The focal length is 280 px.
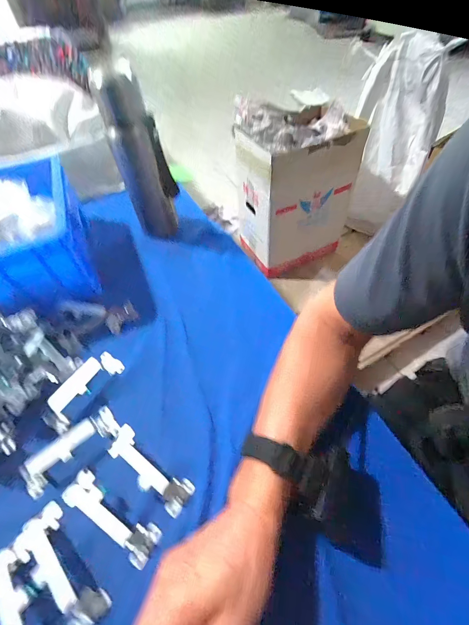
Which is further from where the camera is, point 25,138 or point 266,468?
point 25,138

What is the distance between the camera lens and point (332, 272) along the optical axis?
1337 mm

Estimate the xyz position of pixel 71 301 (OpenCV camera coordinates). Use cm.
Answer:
(-23.7, -1.5, 41.2)

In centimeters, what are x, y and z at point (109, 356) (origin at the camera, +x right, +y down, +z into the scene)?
(-17.3, 6.2, 39.4)

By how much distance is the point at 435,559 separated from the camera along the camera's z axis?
0.935 feet

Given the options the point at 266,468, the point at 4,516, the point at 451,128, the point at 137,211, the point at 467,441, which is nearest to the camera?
the point at 266,468

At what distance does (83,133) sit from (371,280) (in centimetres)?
66.8

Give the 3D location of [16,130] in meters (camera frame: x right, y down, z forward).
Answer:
(-0.438, -0.365, 0.571)

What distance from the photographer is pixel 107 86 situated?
0.37 meters

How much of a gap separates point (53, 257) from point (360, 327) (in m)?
0.40

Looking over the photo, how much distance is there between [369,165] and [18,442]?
142.9cm

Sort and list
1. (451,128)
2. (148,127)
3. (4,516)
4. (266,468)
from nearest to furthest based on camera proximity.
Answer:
(266,468), (4,516), (148,127), (451,128)

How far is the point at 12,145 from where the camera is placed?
1.909 feet

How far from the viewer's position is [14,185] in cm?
45.8

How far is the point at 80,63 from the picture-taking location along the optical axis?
1.38 metres

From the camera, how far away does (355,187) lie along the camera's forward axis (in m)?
1.22

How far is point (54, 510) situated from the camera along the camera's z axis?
29.6cm

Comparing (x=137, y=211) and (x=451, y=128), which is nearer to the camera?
(x=137, y=211)

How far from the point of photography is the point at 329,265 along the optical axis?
4.369ft

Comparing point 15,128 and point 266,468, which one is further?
point 15,128

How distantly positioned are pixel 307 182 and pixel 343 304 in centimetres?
109.2

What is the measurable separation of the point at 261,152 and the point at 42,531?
1.02 meters

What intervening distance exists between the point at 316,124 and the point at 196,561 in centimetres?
137.7
